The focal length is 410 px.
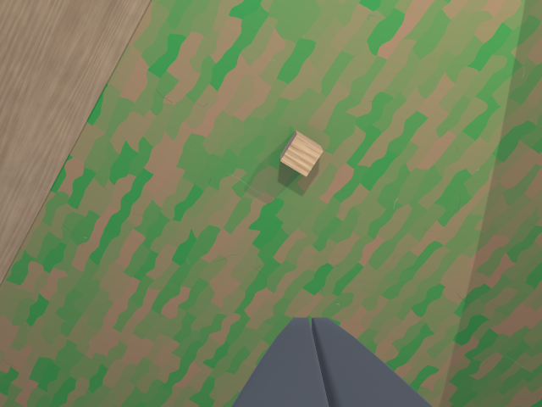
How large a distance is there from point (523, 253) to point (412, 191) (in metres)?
0.131

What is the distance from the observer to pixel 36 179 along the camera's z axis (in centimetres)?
102.4

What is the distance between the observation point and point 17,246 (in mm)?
1084

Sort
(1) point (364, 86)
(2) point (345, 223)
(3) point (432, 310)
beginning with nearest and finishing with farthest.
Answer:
1. (1) point (364, 86)
2. (2) point (345, 223)
3. (3) point (432, 310)

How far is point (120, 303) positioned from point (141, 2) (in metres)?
0.722

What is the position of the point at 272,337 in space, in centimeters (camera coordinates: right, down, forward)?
(0.1, 14.5, 44.0)

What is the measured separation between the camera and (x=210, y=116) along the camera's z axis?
14.53 inches

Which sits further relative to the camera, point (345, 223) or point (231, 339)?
point (231, 339)

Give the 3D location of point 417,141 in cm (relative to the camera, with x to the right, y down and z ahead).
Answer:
(13.3, -5.6, 37.1)

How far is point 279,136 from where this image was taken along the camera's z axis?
37.3 centimetres

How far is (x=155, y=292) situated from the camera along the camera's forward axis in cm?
42.7

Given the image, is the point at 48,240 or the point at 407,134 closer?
the point at 407,134

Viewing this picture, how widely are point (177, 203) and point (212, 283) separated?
9.1 centimetres

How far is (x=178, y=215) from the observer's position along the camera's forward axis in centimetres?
40.0

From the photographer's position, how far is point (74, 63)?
3.068ft

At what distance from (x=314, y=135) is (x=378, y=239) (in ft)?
0.399

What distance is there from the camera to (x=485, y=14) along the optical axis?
0.337 metres
